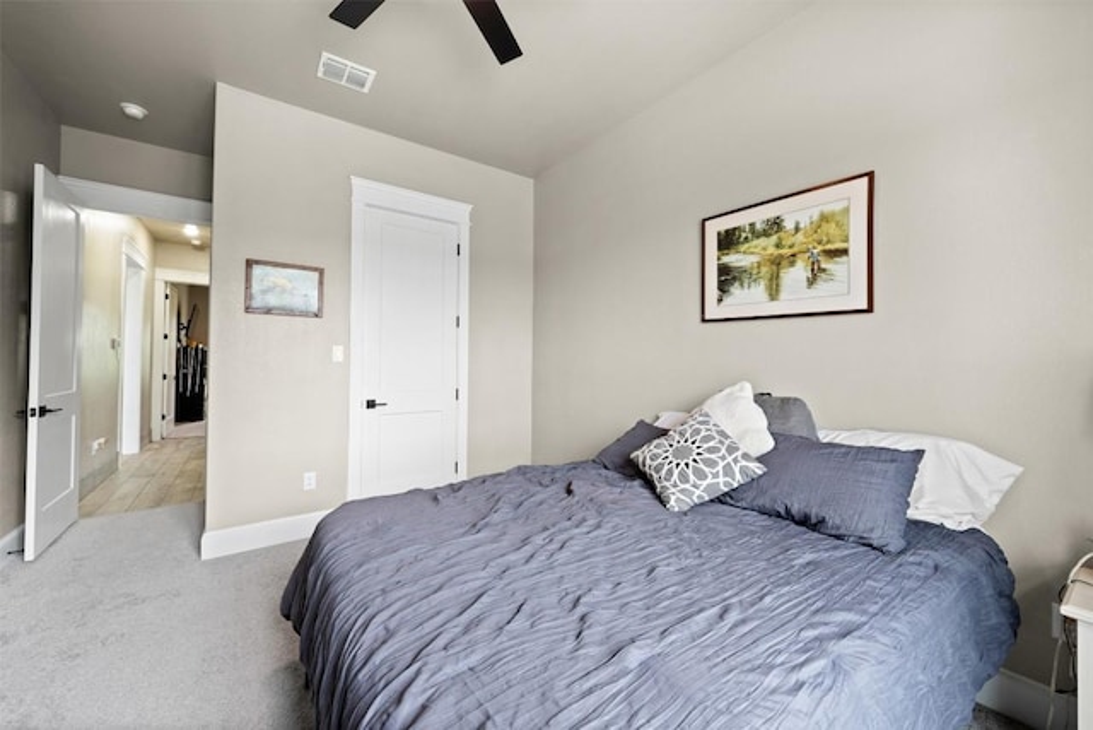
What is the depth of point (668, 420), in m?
2.609
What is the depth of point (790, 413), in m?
2.068
